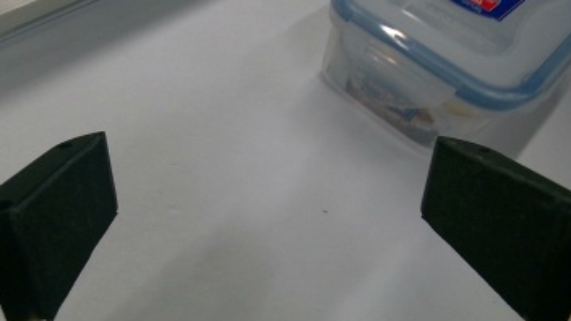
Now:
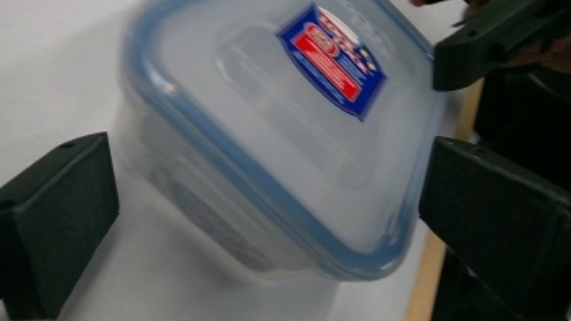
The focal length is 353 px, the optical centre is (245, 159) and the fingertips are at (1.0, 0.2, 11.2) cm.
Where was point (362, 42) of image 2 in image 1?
out of view
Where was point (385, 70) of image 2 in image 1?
out of view
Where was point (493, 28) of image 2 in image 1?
out of view
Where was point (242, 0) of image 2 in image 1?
out of view
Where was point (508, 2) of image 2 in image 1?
out of view
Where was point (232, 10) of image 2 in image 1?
out of view
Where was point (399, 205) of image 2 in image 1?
[536, 68]
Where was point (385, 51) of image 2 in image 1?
out of view
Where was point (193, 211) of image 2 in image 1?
[376, 97]
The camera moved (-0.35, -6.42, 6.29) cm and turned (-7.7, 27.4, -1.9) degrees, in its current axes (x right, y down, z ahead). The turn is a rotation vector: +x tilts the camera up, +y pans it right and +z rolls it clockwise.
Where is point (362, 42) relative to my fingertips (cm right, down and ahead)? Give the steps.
Match in image 1: out of view, so can't triangulate
Estimated depth: about 12.4 cm
Right of the camera = (x - centre x) * depth / focal length = (362 - 245) * 12.4 / 353 = 4.1 cm
Down from the camera = (y - centre y) * depth / focal length = (42 - 159) * 12.4 / 353 = -4.1 cm
Offset = (right, down, depth) - fingertips = (4.1, -4.1, 12.4) - (1.0, 0.2, 11.2) = (3.1, -4.3, 1.2) cm
Between the fingers? no
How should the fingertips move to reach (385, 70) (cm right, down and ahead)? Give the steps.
Match in image 1: out of view, so can't triangulate
Estimated depth: about 12.4 cm
Right of the camera = (x - centre x) * depth / focal length = (385 - 245) * 12.4 / 353 = 4.9 cm
Down from the camera = (y - centre y) * depth / focal length = (70 - 159) * 12.4 / 353 = -3.1 cm
Offset = (right, down, depth) - fingertips = (4.9, -3.1, 12.4) - (1.0, 0.2, 11.2) = (3.9, -3.3, 1.2) cm
Between the fingers? no
